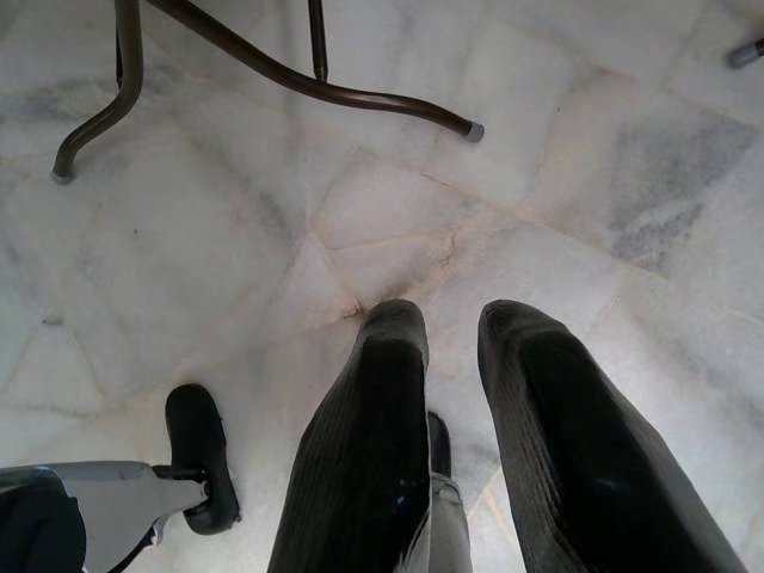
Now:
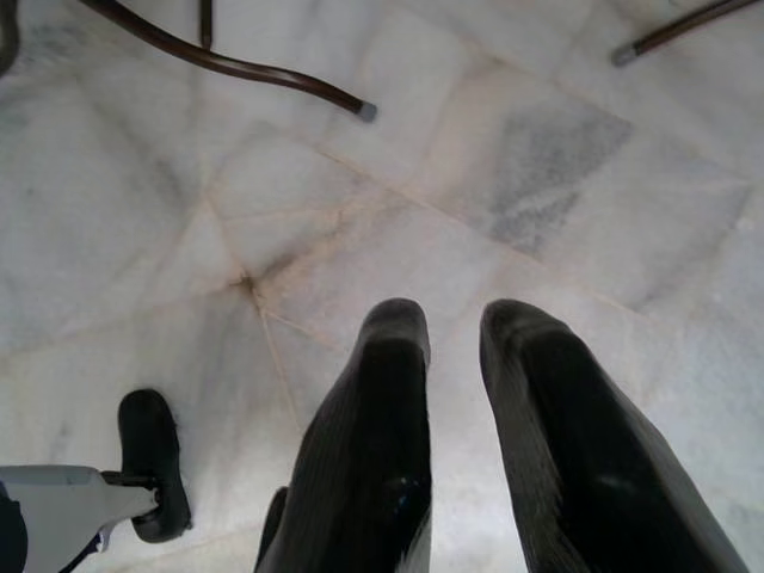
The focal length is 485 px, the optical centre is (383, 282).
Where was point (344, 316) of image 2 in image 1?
[464, 344]
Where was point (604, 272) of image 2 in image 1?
[738, 287]
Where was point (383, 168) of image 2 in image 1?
[493, 189]
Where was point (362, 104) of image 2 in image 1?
[469, 124]
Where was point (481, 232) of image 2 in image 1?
[601, 250]
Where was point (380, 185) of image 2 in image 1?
[491, 207]
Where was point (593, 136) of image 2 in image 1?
[714, 143]
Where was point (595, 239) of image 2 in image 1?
[724, 252]
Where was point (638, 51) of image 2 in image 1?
[759, 52]
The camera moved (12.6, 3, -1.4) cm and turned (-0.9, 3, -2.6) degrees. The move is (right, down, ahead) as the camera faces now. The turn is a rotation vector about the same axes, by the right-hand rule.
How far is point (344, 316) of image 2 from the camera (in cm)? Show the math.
Match in image 1: (464, 344)
Lens distortion: small
Without the rotation = (464, 344) rotated by (0.9, -3, 2.6) degrees = (435, 339)
Parallax in x = 435 − 344 = 91 px
Pixels from centre = 435 − 383 = 52 px
Depth = (focal length × move right − pixels from centre × move ahead) ÷ parallax = (485 × 12.6 − 52 × (-1.4)) ÷ 91 = (6111 − (-72.8)) ÷ 91 = 6183.8 ÷ 91 = 68.0 cm
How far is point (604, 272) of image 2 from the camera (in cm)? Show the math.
Match in image 1: (738, 287)
Lens distortion: small
Without the rotation = (738, 287) rotated by (0.9, -3, 2.6) degrees = (700, 294)
Parallax in x = 700 − 604 = 96 px
Pixels from centre = 700 − 383 = 317 px
Depth = (focal length × move right − pixels from centre × move ahead) ÷ parallax = (485 × 12.6 − 317 × (-1.4)) ÷ 96 = (6111 − (-443.8)) ÷ 96 = 6554.8 ÷ 96 = 68.3 cm
